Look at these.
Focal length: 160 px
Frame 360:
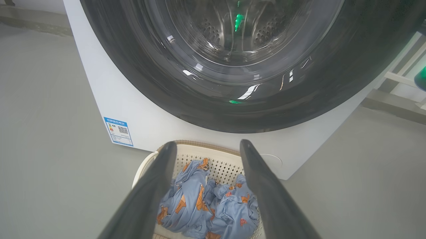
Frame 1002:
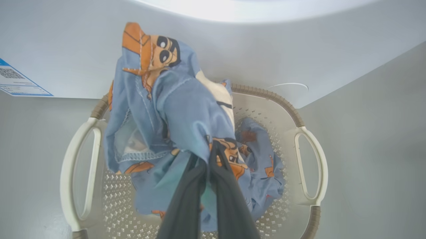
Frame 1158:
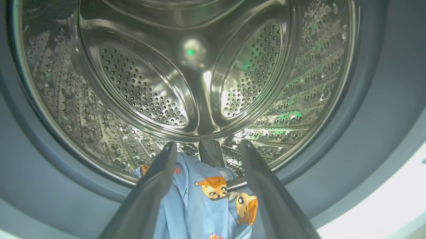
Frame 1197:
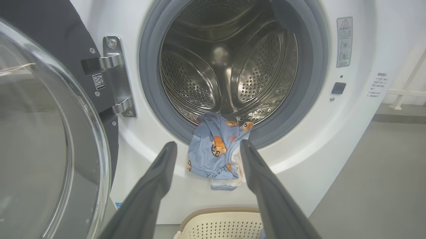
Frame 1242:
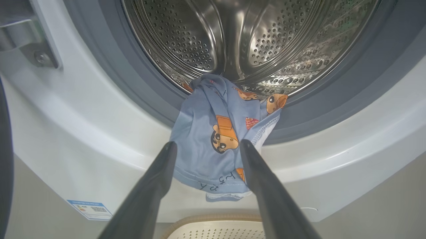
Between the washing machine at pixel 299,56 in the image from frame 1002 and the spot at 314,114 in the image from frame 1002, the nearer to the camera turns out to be the washing machine at pixel 299,56 in the image from frame 1002.
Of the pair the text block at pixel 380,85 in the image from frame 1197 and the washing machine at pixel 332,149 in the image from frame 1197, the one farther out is the washing machine.
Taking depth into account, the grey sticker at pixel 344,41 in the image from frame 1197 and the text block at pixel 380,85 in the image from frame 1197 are 0.110 metres apart.
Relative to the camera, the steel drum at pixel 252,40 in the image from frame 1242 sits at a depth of 0.429 metres.
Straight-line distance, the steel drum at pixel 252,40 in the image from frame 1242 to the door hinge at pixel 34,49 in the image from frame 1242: 0.420 metres.
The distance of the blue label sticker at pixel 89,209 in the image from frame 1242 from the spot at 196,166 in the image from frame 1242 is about 0.301 metres.
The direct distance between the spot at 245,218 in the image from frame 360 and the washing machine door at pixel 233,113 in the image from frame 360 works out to 0.219 metres.
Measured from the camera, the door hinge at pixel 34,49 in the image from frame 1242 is 0.123 metres away.
